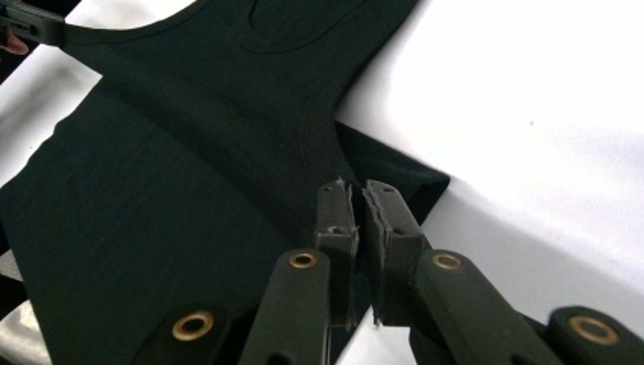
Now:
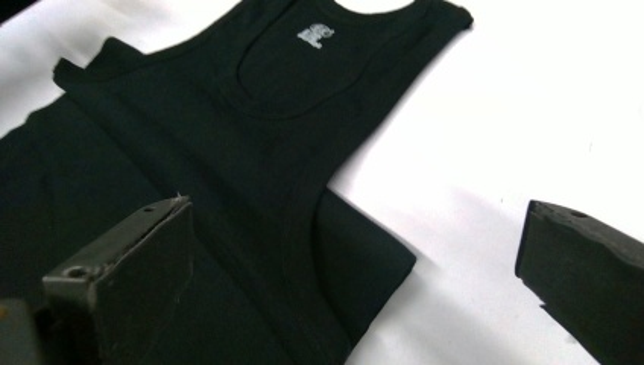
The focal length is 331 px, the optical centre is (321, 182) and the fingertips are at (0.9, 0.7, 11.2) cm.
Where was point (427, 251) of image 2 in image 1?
[456, 174]
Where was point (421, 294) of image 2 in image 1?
[457, 209]
